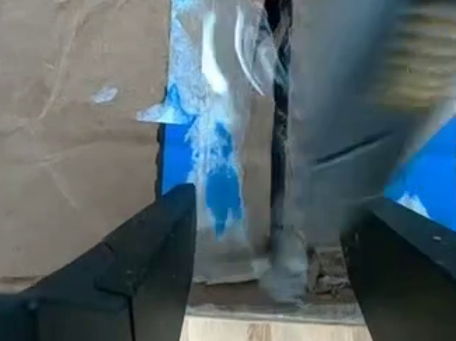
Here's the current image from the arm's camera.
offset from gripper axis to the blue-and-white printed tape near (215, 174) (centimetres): 1.4 left, 0.8 up
